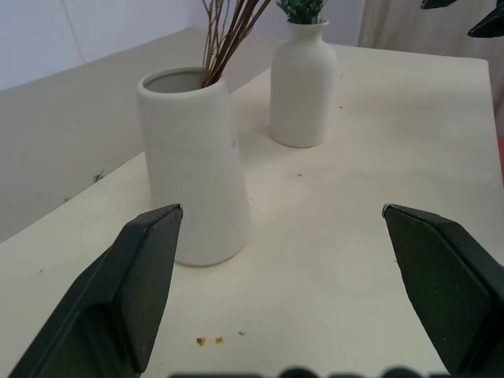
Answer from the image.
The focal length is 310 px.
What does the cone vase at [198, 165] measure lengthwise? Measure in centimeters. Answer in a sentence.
Measured along its longest side, the cone vase at [198, 165] is about 14.9 centimetres.
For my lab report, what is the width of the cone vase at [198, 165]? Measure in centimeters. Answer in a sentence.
The width across the cone vase at [198, 165] works out to 6.5 centimetres.
